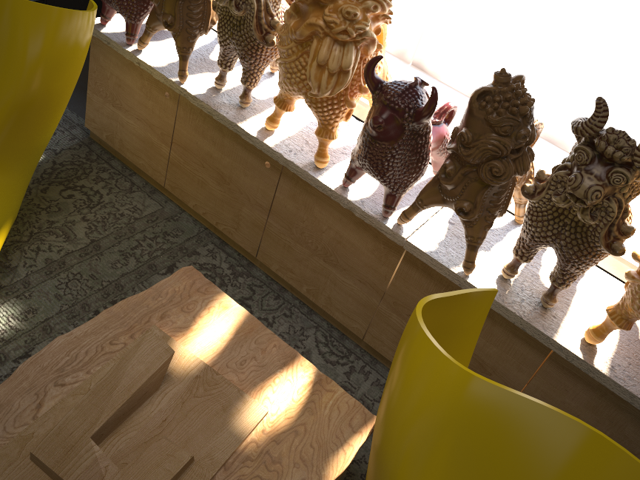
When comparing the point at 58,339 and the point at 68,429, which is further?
the point at 58,339

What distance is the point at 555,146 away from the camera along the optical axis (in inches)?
93.8

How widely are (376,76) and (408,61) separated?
103cm

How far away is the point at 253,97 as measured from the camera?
212 centimetres

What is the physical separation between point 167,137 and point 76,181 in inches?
15.9

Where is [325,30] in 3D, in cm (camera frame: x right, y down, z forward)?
(1, -51, 157)

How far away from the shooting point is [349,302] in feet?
6.79

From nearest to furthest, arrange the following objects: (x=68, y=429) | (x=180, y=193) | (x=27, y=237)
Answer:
(x=68, y=429) → (x=27, y=237) → (x=180, y=193)

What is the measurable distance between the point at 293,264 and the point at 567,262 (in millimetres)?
877

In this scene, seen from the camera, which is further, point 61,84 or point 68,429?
point 61,84

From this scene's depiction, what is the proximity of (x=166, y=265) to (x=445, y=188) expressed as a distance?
1.01 meters

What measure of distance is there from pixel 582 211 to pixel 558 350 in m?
0.39

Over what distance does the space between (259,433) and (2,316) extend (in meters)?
0.89

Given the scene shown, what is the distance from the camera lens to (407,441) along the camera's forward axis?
42.0 inches

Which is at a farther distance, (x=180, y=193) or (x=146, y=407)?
(x=180, y=193)

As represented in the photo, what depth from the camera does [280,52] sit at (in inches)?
68.6

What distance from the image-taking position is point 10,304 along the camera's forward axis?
6.28 feet

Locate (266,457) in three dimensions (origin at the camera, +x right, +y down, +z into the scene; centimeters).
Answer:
(-12, 47, 146)

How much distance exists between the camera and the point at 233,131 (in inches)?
80.8

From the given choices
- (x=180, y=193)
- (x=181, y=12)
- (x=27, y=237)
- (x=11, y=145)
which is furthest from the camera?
(x=180, y=193)

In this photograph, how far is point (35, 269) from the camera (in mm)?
2030

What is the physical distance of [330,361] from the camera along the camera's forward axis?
2.09 meters

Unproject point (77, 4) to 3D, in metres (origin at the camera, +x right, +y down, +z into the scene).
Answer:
(-1.18, -1.14, 3.06)
